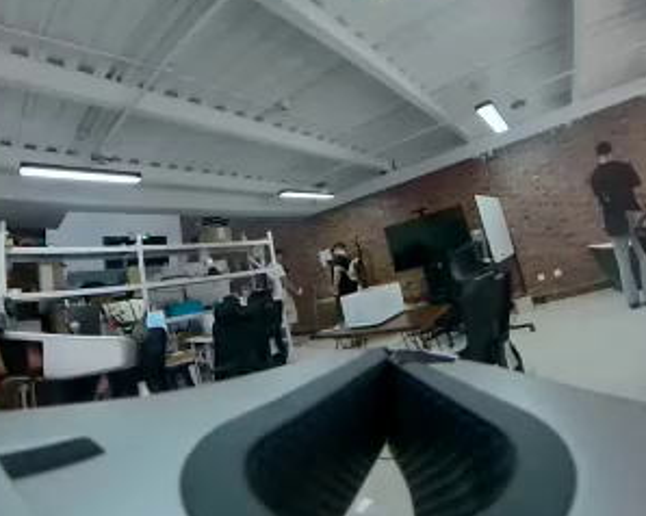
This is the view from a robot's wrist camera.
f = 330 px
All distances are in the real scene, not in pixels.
1. Say how far point (124, 92) is from point (204, 144).
~1.42m.
2. Please report the distance between the lens and point (514, 252).
~4.36m.
3. Guess how far point (582, 74) is from the lens.
~2.72m.
4. Where along the depth axis is point (124, 92), counting from the camera?
~2.28m.
5. Depth to point (410, 111), please.
~3.63m.
